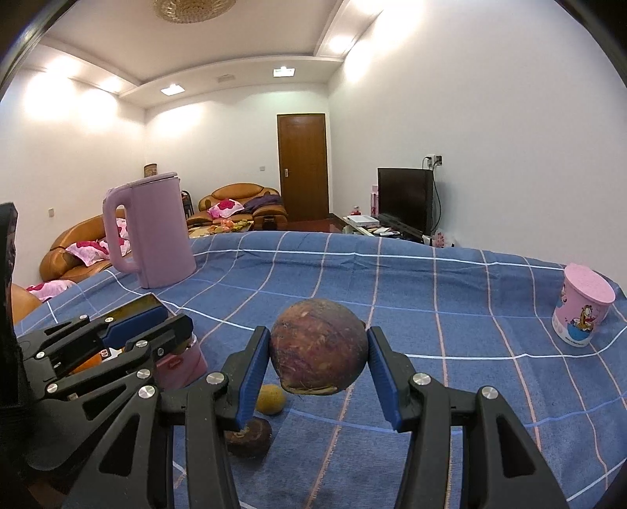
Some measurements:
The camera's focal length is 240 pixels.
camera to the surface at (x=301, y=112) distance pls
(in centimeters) 372.7 cm
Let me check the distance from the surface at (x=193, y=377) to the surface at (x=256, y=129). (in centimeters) 445.2 cm
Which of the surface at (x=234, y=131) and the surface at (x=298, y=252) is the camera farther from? The surface at (x=234, y=131)
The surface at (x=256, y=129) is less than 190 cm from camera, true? Nope
